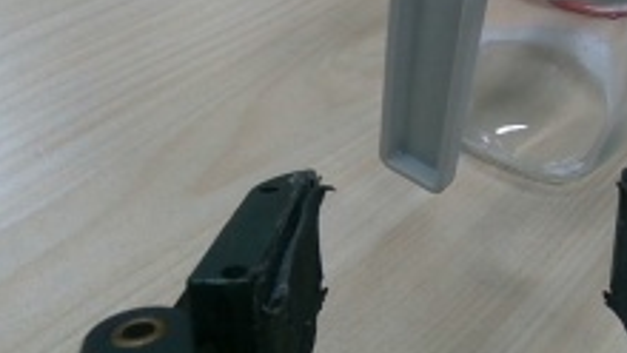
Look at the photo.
Query: The jar @ column 571, row 72 is how far from the camera? Tell me briefly.
Result: 22.9 cm or so.
Query: What's the camera depth reading for the surface at column 69, row 81? Tell me briefly.
Result: Approximately 24.1 cm.
Query: Tell me by how much the surface at column 7, row 95 is farther from the camera than the surface at column 474, row 172. Tell me briefly.
Result: 4.0 cm more distance.
Query: So how far is the surface at column 215, row 115 from the jar @ column 571, row 72? Tell me briefly.
Result: ~13.5 cm
